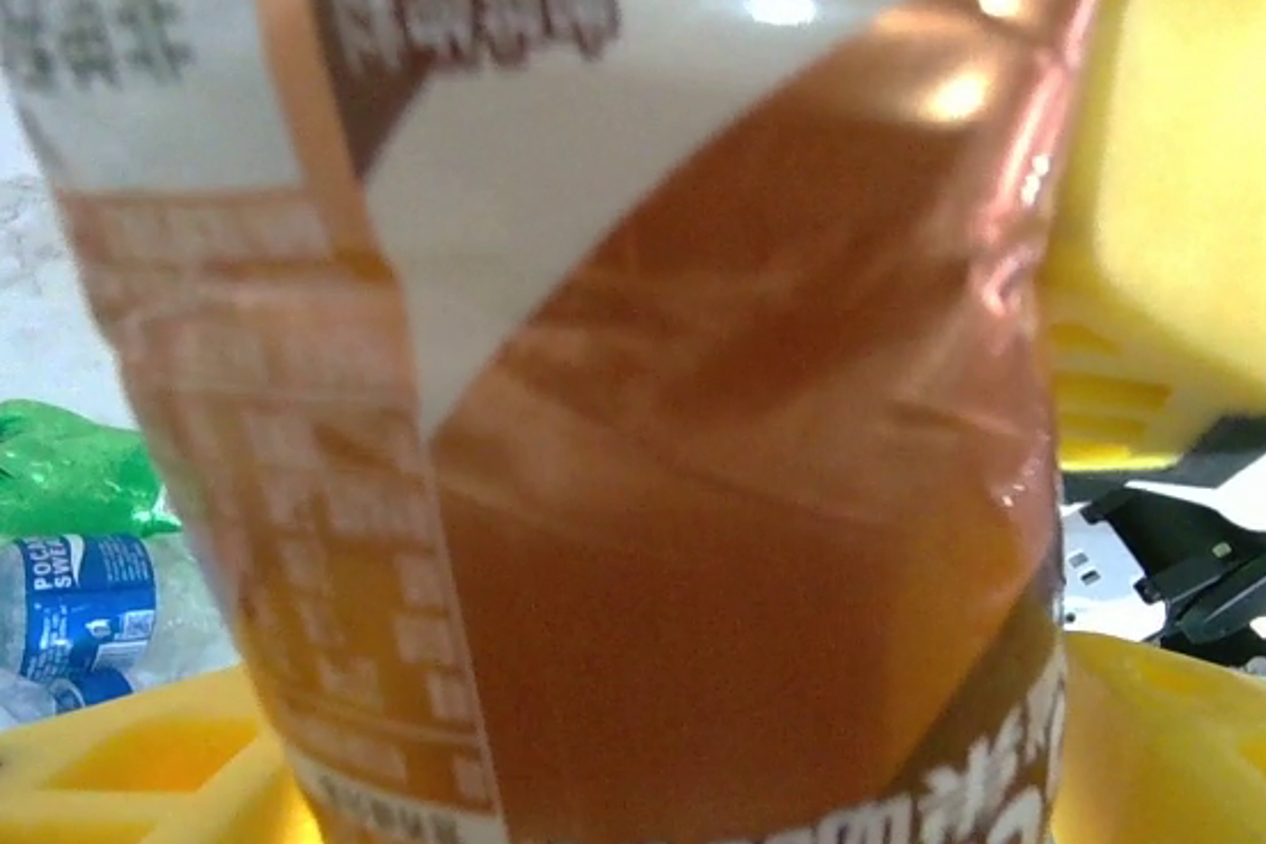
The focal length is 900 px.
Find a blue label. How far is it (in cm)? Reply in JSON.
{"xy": [88, 585], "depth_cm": 37.2}
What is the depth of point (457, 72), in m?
0.039
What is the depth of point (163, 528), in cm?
42.9
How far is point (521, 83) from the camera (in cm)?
3.9
